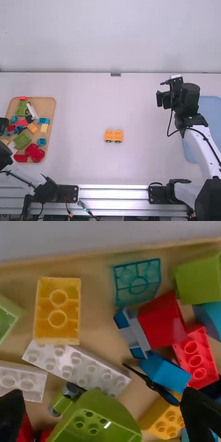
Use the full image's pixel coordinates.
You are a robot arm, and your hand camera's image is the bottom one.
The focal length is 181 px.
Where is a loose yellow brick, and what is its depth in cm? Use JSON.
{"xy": [57, 325], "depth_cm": 12.9}
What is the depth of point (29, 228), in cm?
13.3
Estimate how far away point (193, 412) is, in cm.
8.3
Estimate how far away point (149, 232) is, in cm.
14.1
